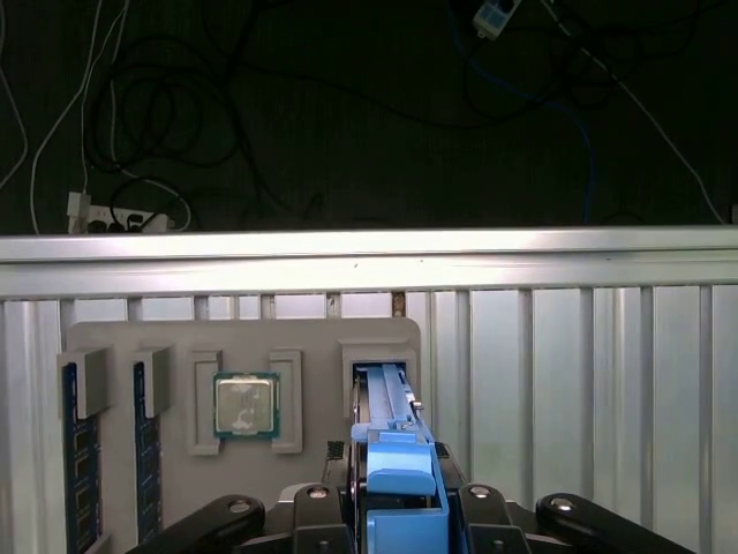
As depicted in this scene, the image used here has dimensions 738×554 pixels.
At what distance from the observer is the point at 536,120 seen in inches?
44.24

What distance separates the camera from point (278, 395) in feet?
0.86

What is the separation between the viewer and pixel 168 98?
42.86 inches

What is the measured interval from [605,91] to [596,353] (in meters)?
1.09

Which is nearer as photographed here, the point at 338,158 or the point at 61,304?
the point at 61,304

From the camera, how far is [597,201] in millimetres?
1138

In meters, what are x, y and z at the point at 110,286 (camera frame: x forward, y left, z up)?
(0.271, 0.155, -0.002)

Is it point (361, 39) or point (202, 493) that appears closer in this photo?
point (202, 493)

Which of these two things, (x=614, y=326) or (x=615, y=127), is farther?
(x=615, y=127)

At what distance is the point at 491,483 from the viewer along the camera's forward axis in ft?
0.94

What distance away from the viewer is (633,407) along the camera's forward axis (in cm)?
29.1

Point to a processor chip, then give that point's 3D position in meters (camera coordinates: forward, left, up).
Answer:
(245, 405), at (0.257, 0.070, -0.069)

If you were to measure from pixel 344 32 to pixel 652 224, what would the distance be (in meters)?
0.90

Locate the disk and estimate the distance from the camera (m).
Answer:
(388, 398), 0.180 m

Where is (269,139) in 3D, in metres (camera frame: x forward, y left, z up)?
(1.096, 0.240, 0.347)

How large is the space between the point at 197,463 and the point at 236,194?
91.4 cm

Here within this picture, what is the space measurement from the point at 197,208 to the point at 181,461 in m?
0.93

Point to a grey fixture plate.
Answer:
(231,345)

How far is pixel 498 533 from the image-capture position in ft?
0.30

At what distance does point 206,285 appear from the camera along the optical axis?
0.28m
